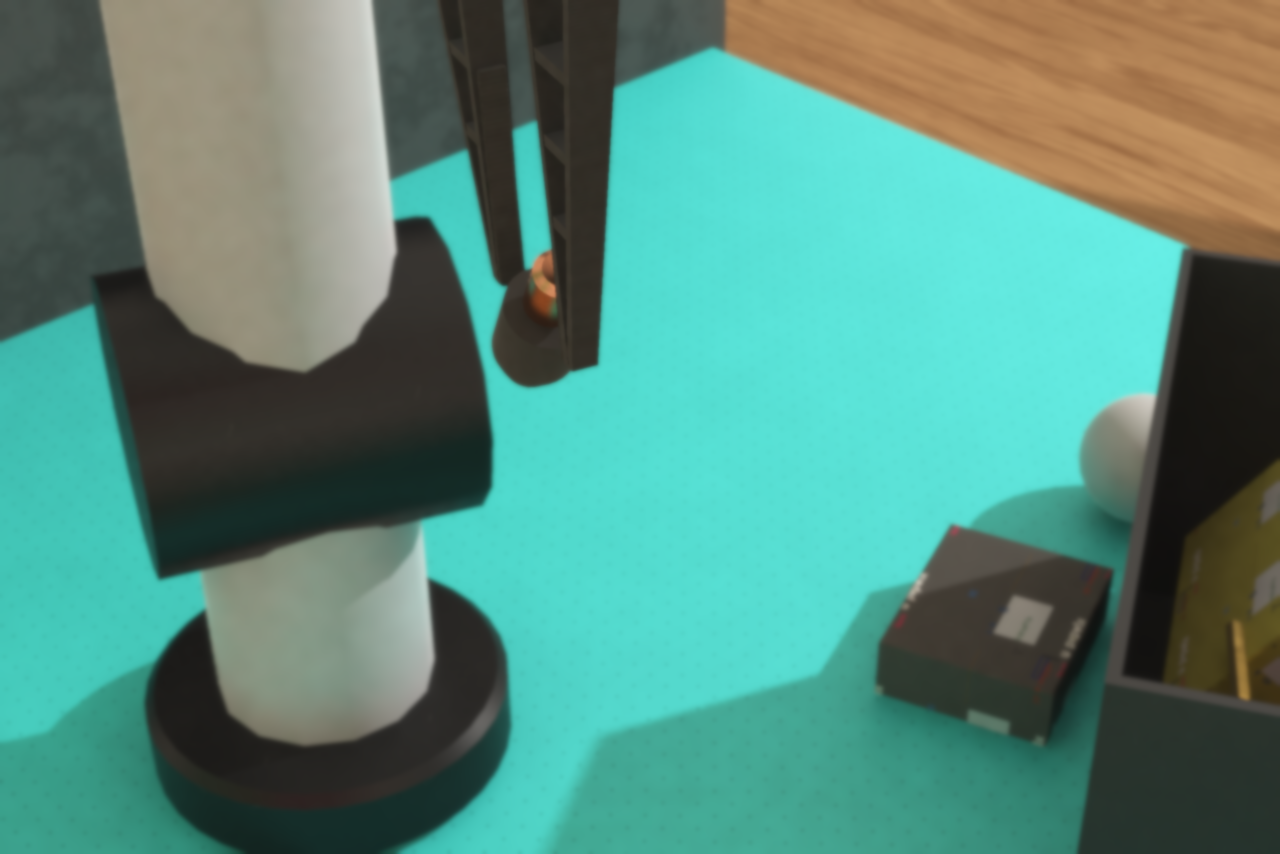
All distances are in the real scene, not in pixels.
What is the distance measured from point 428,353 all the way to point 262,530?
8.2 cm

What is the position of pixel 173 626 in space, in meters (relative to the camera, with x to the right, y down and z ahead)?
(-0.199, 0.085, 0.856)

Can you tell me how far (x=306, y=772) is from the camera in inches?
28.92

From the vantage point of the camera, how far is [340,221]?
2.088 feet

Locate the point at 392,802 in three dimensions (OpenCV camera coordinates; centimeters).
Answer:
(-9.1, 13.7, 73.3)

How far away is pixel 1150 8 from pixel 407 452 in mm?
2609

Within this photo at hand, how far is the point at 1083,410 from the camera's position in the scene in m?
0.984

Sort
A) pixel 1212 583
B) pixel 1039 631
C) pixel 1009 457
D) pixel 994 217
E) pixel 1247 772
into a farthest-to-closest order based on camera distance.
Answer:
pixel 994 217 → pixel 1009 457 → pixel 1039 631 → pixel 1212 583 → pixel 1247 772

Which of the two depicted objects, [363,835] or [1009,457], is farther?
[1009,457]

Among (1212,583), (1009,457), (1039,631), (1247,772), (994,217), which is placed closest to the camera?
(1247,772)

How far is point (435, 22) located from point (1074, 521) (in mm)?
488

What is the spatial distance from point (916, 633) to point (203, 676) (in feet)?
0.926

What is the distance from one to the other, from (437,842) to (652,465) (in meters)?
0.254

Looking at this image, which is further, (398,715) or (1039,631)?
(1039,631)

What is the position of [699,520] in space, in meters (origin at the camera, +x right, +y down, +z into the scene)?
(0.027, 0.043, 0.914)

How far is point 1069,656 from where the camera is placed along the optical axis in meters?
0.793

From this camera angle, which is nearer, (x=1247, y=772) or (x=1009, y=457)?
(x=1247, y=772)

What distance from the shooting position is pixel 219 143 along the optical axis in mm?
609

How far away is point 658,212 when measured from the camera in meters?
1.152

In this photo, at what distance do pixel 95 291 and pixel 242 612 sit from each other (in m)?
0.126

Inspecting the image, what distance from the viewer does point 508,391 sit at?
3.288ft

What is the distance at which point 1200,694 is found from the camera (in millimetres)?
567

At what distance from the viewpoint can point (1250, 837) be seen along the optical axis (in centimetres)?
58.7
